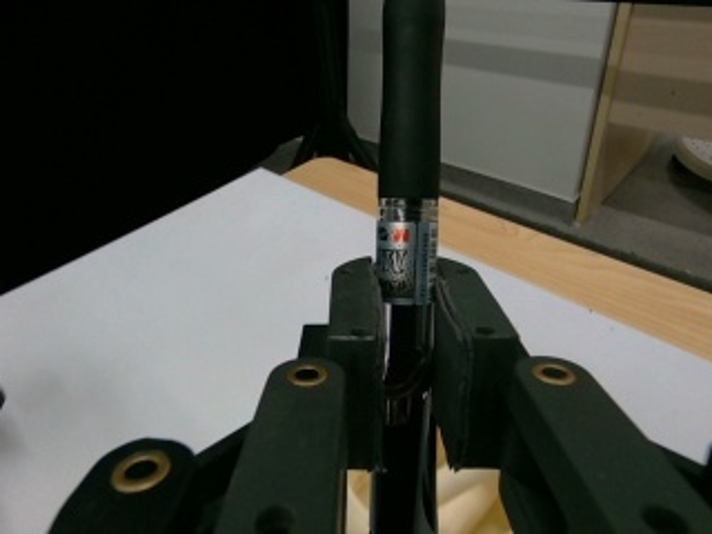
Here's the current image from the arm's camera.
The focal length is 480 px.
| deeper of point [236, 414] and point [597, 221] | Point [597, 221]. |
| measured depth of point [519, 239] | 46.6 centimetres. |
| lens-to-point [584, 181] distance | 144.2 centimetres. |
